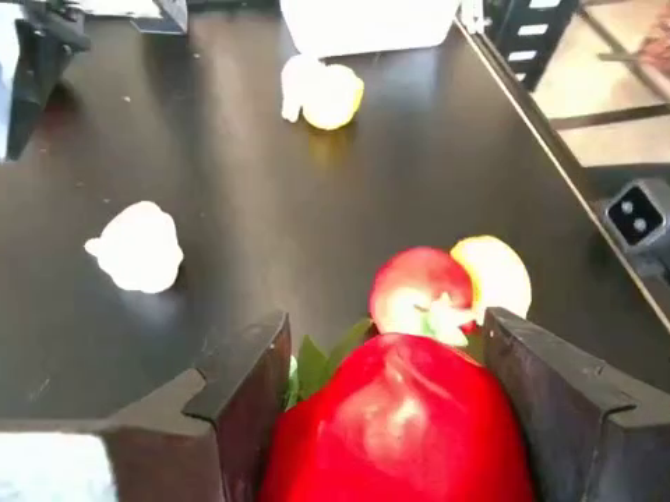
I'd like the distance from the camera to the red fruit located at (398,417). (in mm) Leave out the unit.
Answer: 74
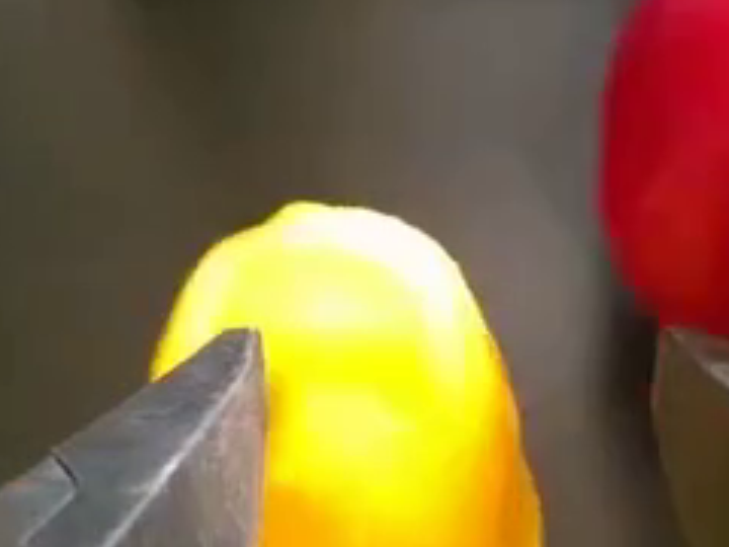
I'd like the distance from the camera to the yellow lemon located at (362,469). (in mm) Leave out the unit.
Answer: 108
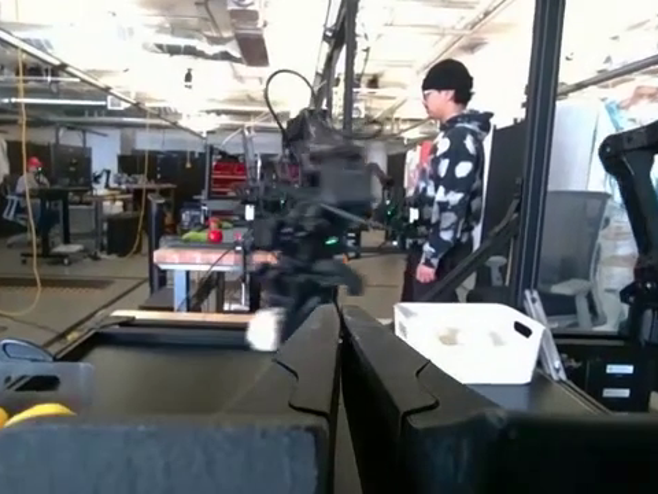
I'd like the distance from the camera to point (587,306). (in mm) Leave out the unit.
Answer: 2296
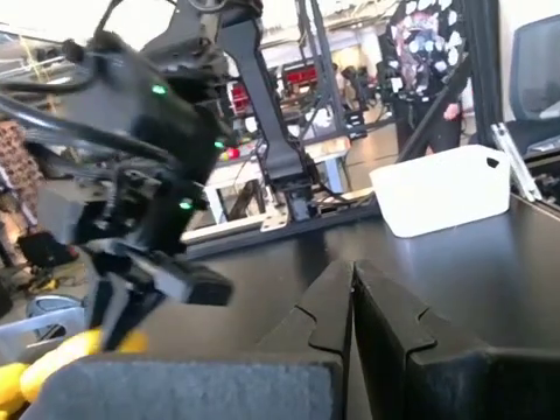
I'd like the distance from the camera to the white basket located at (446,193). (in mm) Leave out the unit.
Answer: 522
